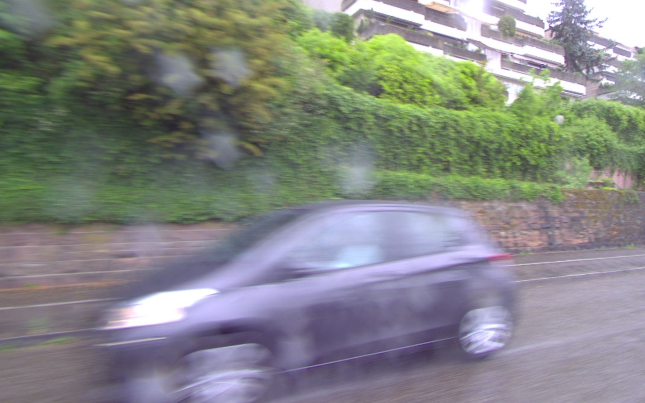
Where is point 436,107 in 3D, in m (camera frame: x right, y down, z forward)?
(3.21, -2.54, 12.22)

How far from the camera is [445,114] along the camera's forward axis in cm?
1214

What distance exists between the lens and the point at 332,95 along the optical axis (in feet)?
34.4

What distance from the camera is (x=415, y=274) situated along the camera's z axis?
384cm

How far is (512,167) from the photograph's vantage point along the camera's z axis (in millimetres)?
13758

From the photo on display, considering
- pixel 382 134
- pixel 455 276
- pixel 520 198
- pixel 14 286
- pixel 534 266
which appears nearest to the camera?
pixel 455 276

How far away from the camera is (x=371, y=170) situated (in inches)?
421

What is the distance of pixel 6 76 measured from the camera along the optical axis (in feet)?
25.2

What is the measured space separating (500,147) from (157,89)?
9826 mm

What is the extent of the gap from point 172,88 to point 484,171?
29.8ft

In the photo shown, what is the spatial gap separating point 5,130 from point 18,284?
2.52 metres

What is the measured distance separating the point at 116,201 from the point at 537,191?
11.3 m

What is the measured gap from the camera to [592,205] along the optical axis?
1424 centimetres

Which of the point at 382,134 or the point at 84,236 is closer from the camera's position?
the point at 84,236

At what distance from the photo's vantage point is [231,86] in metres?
8.21

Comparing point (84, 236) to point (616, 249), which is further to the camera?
point (616, 249)

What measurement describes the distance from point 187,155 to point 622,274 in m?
9.54

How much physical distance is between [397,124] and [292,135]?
2.98 m

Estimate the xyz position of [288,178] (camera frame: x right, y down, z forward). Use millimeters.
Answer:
(-732, -490, 9840)

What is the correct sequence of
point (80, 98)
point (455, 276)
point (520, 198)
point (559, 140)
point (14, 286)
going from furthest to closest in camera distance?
point (559, 140)
point (520, 198)
point (80, 98)
point (14, 286)
point (455, 276)

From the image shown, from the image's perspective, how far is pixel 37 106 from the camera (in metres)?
8.15

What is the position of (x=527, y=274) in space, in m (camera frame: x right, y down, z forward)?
(2.13, 0.73, 4.46)

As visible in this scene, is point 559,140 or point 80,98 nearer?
point 80,98
